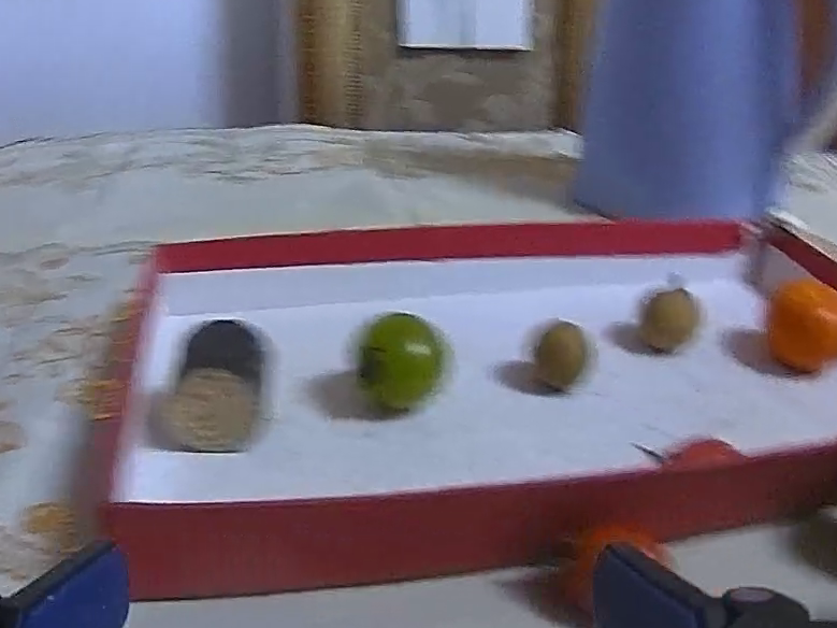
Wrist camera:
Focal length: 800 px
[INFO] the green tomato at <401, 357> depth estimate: 277 mm.
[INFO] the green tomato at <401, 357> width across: 33 mm.
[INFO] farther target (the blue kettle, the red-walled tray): The blue kettle.
